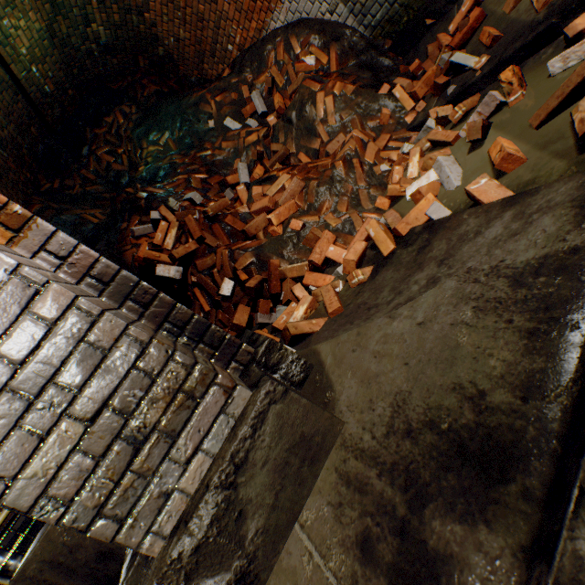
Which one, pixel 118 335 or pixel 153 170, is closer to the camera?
pixel 118 335

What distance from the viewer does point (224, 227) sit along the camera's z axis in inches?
126

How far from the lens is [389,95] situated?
3350 millimetres

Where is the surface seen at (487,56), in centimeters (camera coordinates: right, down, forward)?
(164, -198, 246)

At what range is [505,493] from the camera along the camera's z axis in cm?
74

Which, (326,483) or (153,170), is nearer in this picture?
(326,483)

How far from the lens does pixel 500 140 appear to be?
1.73 meters

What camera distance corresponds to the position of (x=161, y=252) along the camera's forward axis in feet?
10.7

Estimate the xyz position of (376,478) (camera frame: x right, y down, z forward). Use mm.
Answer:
(293, 651, 1023)

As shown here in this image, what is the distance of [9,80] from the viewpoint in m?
4.39

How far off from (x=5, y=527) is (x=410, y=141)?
244 inches

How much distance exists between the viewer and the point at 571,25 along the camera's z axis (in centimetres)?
178

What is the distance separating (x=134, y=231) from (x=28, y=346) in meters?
2.79

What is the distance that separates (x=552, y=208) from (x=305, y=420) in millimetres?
1244

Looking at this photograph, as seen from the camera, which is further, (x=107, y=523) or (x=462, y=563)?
(x=107, y=523)

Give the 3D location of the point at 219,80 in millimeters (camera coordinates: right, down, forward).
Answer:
(-1176, -3425, 4734)

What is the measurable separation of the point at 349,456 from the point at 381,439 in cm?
15

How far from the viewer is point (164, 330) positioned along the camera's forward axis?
136 cm

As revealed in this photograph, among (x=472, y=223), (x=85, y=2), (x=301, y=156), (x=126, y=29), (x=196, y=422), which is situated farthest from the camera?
(x=126, y=29)

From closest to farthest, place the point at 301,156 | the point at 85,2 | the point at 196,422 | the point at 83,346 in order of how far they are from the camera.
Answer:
the point at 83,346 < the point at 196,422 < the point at 301,156 < the point at 85,2

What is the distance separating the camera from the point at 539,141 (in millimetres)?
1571

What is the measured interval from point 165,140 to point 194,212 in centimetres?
297

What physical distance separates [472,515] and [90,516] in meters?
1.19
